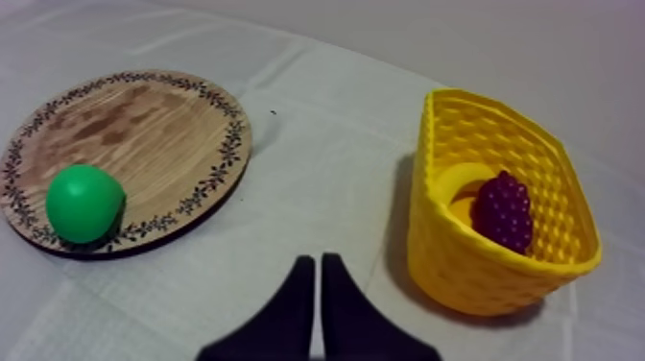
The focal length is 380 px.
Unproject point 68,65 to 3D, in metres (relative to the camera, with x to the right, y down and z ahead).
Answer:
(-0.418, -0.184, 0.460)

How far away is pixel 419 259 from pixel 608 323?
0.267 metres

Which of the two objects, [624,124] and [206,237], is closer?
[206,237]

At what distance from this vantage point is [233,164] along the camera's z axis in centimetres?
36.4

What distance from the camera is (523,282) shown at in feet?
0.789

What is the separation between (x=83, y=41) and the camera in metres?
0.517

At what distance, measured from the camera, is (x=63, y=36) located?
52.5 cm

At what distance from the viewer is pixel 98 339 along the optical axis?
22.2 centimetres

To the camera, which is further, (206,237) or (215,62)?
(215,62)

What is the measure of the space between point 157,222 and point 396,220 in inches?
9.02

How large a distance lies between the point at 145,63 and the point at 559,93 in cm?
68.9

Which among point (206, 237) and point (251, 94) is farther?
point (251, 94)

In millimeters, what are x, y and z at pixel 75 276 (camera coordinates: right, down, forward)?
(-215, 79, 250)

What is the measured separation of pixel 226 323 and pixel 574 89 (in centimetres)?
64.3

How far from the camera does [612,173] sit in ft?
1.850

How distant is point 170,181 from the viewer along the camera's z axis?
0.340 meters

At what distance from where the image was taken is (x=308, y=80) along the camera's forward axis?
53.2 centimetres

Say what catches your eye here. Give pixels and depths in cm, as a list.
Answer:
- banana (462,182): 37.7 cm
- board (144,125): 39.4 cm
- pear (84,202): 23.4 cm
